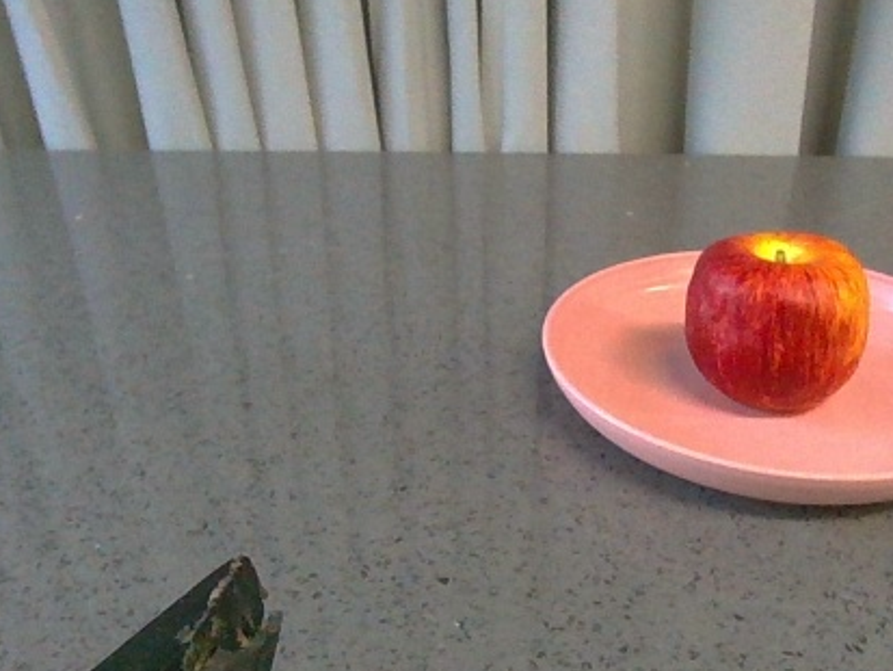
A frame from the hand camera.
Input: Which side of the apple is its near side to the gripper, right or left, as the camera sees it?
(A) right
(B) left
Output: (B)
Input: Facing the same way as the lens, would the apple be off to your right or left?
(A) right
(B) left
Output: (A)
